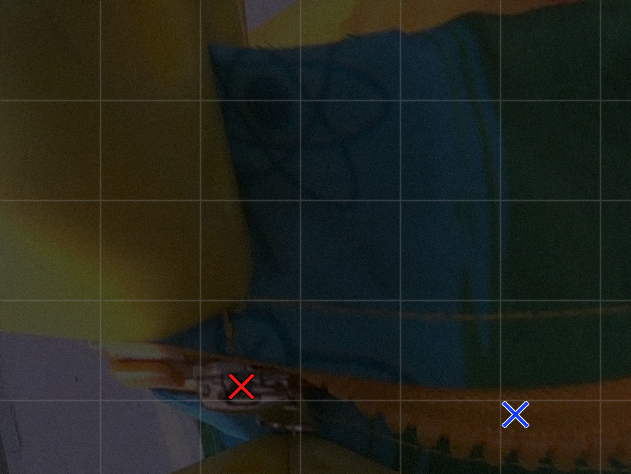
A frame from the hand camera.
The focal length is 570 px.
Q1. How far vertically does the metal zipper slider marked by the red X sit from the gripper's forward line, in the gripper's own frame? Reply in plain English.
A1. Relative to where the jaws point in the wrist view, the metal zipper slider marked by the red X is 2 centimeters up.

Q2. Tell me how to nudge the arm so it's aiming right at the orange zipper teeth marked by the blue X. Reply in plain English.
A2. The sideways and vertical offset from the gripper's axis to the orange zipper teeth marked by the blue X is 3 centimeters to the right and 2 centimeters up.

